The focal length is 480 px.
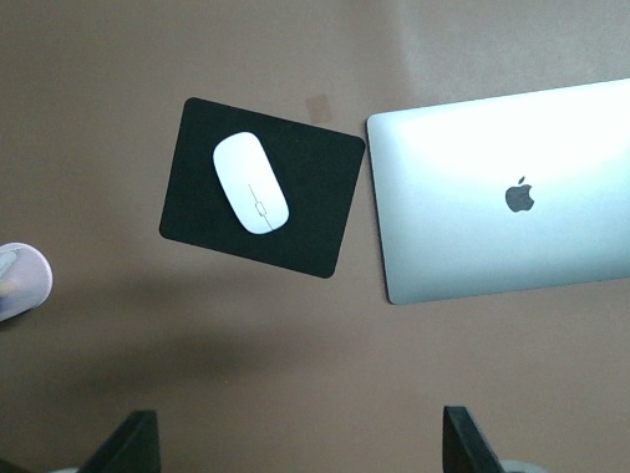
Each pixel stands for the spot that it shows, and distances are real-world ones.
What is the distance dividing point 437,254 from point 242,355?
0.25m

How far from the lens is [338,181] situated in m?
0.53

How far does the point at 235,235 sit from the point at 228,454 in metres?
0.27

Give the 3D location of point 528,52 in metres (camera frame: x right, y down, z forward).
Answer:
(0.225, -0.194, 0.497)

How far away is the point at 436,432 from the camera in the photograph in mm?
557

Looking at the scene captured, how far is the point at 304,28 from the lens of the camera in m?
0.52

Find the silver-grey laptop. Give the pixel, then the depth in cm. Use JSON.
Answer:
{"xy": [517, 189], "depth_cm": 50.9}

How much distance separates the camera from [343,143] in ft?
1.73

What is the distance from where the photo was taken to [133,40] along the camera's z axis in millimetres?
536

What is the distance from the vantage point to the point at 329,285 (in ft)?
1.80

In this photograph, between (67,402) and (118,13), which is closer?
(118,13)

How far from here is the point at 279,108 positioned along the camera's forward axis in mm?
529

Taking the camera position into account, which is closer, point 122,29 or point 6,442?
point 122,29

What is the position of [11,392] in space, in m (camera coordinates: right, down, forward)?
(-0.372, 0.192, 0.602)

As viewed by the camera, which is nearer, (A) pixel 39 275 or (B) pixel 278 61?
(B) pixel 278 61

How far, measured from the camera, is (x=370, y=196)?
53.1cm

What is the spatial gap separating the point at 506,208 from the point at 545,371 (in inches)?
7.63

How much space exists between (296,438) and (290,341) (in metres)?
0.12
